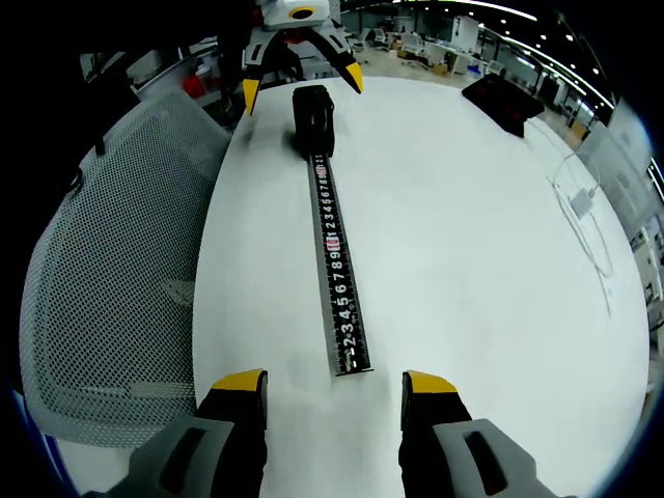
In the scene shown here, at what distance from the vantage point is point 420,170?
0.765 feet

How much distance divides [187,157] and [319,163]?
191mm

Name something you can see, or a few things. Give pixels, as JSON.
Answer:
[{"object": "grey mesh chair", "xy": [115, 238]}]

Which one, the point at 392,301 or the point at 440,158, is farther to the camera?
the point at 440,158

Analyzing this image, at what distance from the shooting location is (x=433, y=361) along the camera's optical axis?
145 mm

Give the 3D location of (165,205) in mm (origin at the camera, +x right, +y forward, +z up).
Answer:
(-194, 191, 66)

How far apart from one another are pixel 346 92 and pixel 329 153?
23.7cm

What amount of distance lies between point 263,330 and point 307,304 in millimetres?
41

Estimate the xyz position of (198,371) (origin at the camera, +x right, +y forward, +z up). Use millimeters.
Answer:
(-114, 143, -92)

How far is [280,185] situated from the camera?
0.23 m

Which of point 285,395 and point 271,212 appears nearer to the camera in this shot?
point 285,395

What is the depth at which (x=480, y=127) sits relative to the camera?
301 millimetres

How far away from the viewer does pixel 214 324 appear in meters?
0.16

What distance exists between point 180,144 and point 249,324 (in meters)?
0.27

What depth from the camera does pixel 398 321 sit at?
0.528 feet

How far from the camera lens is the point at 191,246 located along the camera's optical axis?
0.720ft

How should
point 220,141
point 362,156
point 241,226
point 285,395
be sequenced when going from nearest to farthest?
point 285,395 < point 241,226 < point 362,156 < point 220,141

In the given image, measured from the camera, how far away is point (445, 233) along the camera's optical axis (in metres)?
0.19
